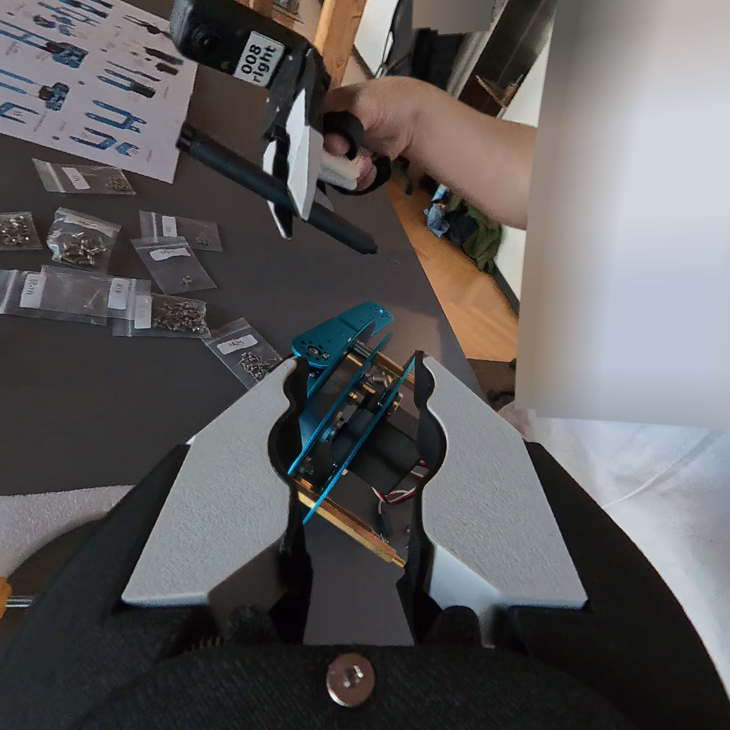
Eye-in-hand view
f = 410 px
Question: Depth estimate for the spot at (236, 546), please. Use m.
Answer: 0.068 meters

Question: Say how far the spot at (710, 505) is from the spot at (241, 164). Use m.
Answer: 0.372 meters

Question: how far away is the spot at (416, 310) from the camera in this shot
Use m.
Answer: 0.433 meters

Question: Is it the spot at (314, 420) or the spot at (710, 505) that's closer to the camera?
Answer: the spot at (314, 420)

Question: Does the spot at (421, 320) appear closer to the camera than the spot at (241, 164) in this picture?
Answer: no

